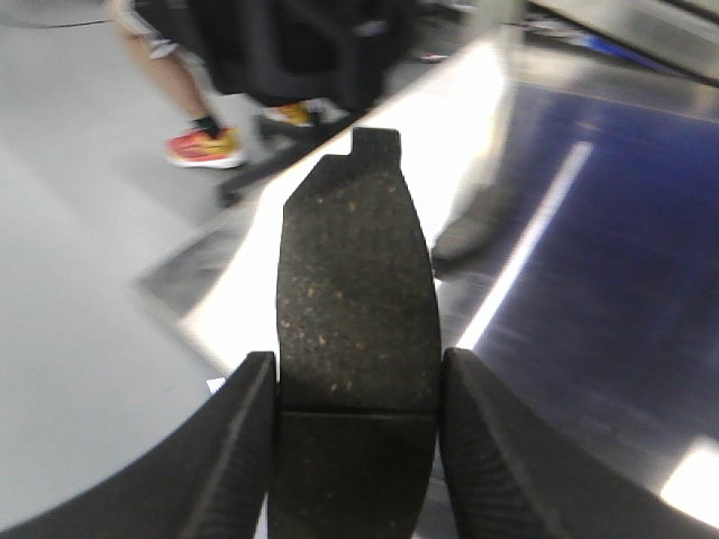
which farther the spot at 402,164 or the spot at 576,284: The spot at 402,164
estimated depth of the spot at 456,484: 10 centimeters
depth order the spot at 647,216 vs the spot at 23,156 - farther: The spot at 23,156
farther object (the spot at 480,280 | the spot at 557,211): The spot at 557,211
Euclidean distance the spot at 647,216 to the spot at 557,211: 7 centimeters
